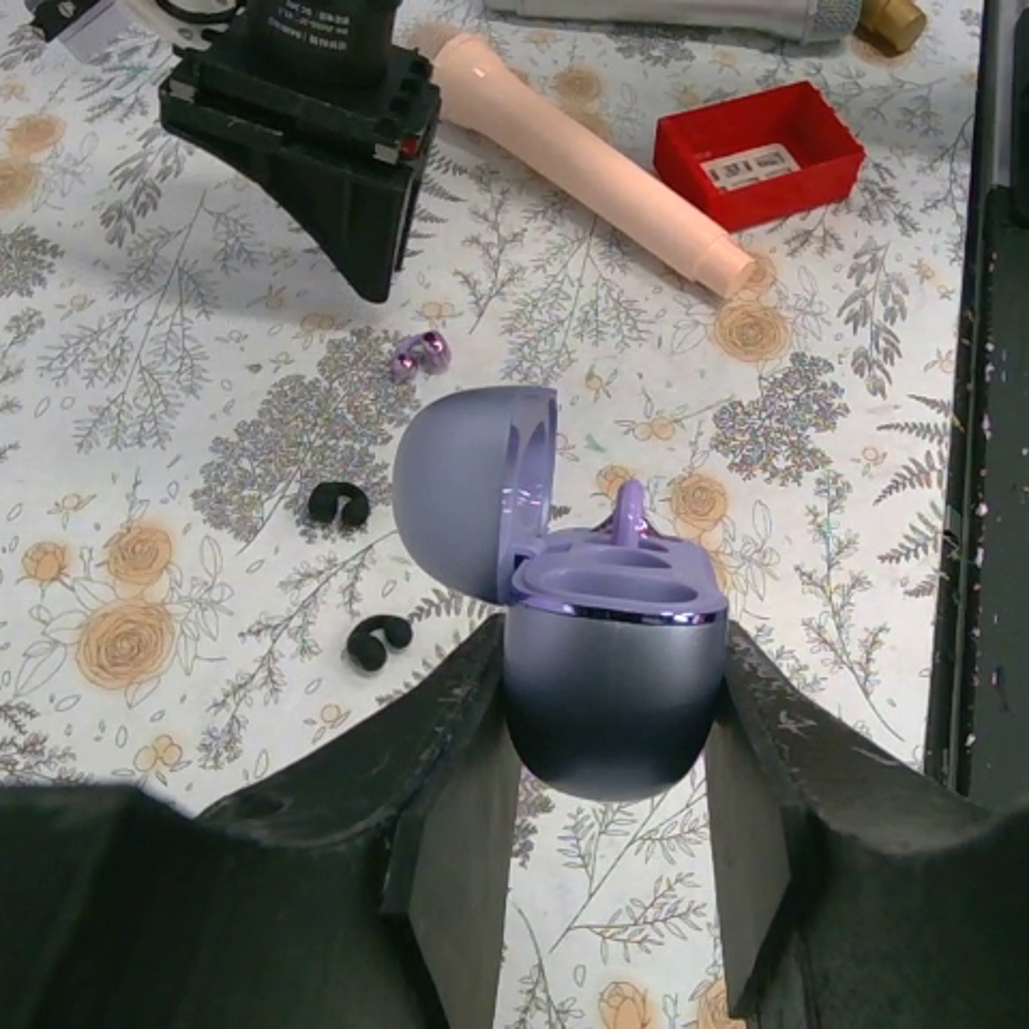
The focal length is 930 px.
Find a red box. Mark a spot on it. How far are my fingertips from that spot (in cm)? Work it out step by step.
Where the fingertips would meet: at (612, 640), depth ≈ 14.9 cm
Red box: at (757, 187), depth ≈ 48.8 cm
Ahead = object depth − fingertip depth = 48.8 − 14.9 = 33.9 cm
Right of the fingertips ≈ 7.2 cm
Down from the fingertips ≈ -19.7 cm
Distance = √(ahead² + right² + down²) = √(33.9² + 7.2² + (-19.7)²) = 39.9 cm
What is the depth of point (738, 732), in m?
0.10
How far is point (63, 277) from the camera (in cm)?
46.6
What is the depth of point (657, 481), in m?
0.43
